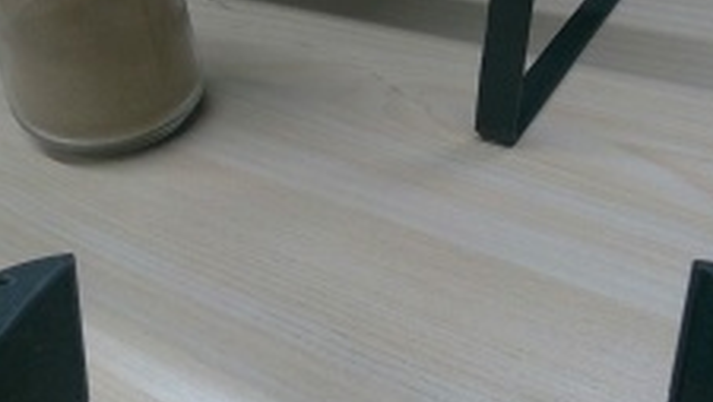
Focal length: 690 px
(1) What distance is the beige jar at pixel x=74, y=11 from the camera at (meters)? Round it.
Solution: ~0.21 meters
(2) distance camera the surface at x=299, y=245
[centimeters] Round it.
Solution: ~20 centimeters
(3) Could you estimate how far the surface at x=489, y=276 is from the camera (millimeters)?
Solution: ~192 millimeters
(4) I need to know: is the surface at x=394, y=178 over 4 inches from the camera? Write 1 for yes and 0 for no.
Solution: 1
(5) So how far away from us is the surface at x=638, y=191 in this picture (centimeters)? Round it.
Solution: ~22 centimeters
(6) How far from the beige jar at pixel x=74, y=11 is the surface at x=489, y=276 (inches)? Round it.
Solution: ~6 inches
